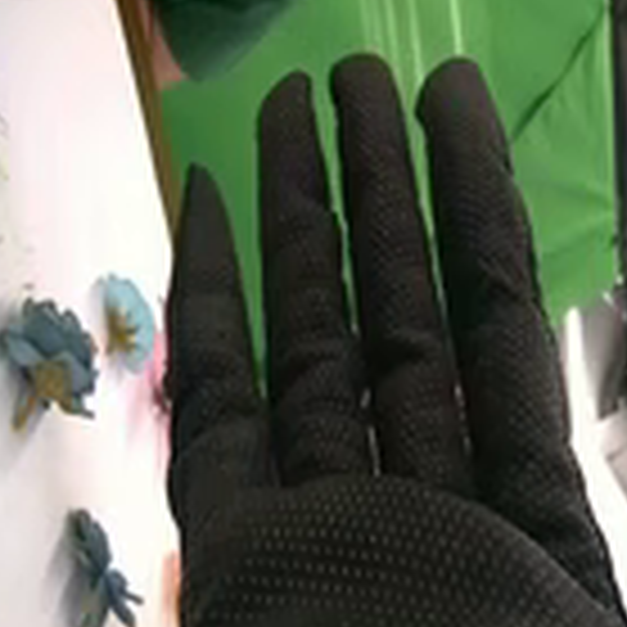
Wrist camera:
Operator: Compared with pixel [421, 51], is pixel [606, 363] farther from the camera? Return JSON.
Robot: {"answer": true}
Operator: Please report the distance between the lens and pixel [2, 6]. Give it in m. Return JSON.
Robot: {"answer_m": 0.297}
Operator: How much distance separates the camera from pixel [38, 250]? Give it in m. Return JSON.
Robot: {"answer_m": 0.297}
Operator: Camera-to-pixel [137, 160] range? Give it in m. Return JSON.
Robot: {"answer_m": 0.446}
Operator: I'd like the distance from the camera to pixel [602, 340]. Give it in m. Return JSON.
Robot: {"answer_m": 3.221}
